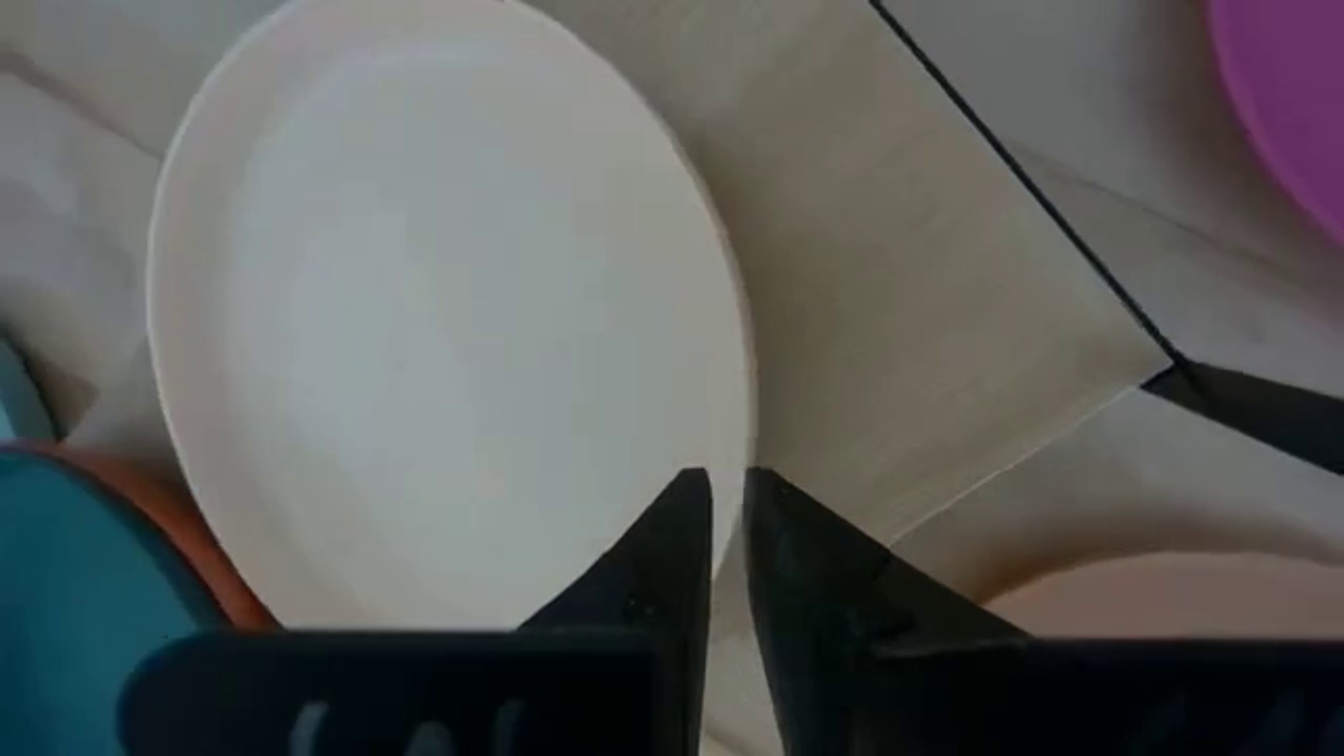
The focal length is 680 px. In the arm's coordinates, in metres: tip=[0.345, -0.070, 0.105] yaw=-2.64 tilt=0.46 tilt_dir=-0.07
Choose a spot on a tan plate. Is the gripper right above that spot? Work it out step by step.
Tan plate: at (1177, 599)
Spot straight below the gripper: (820, 432)
Gap right in the image ≈ 0.091 m
Gap up in the image ≈ -0.051 m
Image right, in the arm's axes = (cos(yaw), sin(yaw)) = (cos(-2.64), sin(-2.64)) = (-0.877, -0.481)
Image up, in the arm's axes = (-sin(yaw), cos(yaw)) = (0.481, -0.877)
Move = gap right × image right + gap up × image up = 0.091 × (-0.877, -0.481) + (-0.051) × (0.481, -0.877) = (-0.104, 0.001) m
Target = tip + move = (0.345, -0.070) + (-0.104, 0.001) = (0.241, -0.069) m
Length of the move = √((-0.104)² + 0.001²) = 0.104 m
Lined up (within 0.02 m)? 0.104 ≥ 0.02, so no
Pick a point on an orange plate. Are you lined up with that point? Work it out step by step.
Orange plate: at (211, 568)
Spot straight below the gripper: (820, 432)
Gap right in the image ≈ -0.174 m
Gap up in the image ≈ -0.046 m
Image right, in the arm's axes = (cos(yaw), sin(yaw)) = (cos(-2.64), sin(-2.64)) = (-0.877, -0.481)
Image up, in the arm's axes = (-sin(yaw), cos(yaw)) = (0.481, -0.877)
Move = gap right × image right + gap up × image up = -0.174 × (-0.877, -0.481) + (-0.046) × (0.481, -0.877) = (0.130, 0.124) m
Target = tip + move = (0.345, -0.070) + (0.130, 0.124) = (0.475, 0.054) m
Length of the move = √(0.130² + 0.124²) = 0.180 m
Lined up (within 0.02 m)? 0.180 ≥ 0.02, so no
